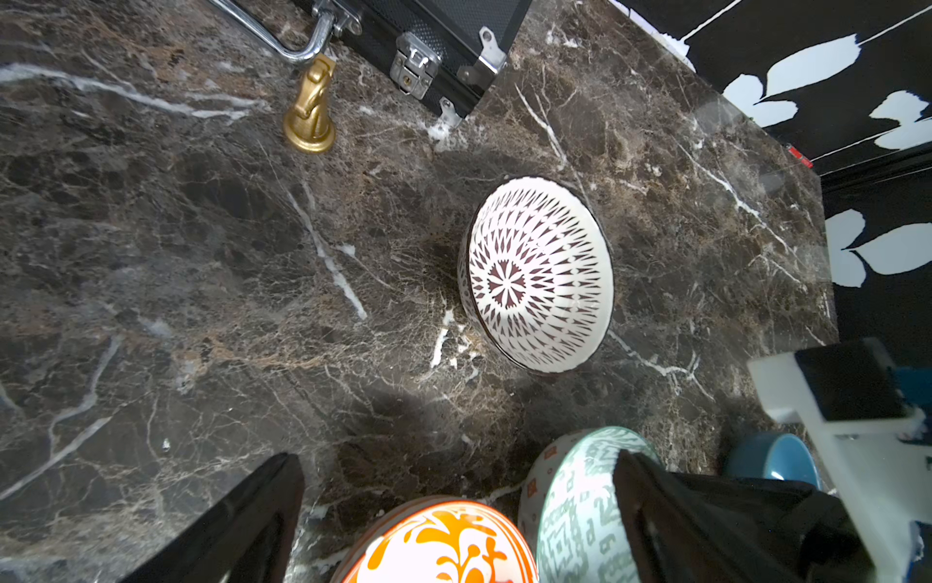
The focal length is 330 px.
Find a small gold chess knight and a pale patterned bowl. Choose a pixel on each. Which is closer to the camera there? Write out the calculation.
Small gold chess knight: pixel (308, 126), depth ≈ 18.0 cm
Pale patterned bowl: pixel (535, 262), depth ≈ 22.6 cm
Depths: 18.0 < 22.6
Answer: small gold chess knight
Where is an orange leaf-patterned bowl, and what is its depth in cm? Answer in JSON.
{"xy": [448, 539], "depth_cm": 15.7}
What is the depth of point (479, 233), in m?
0.202
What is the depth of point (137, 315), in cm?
15.7
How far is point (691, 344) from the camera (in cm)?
34.5
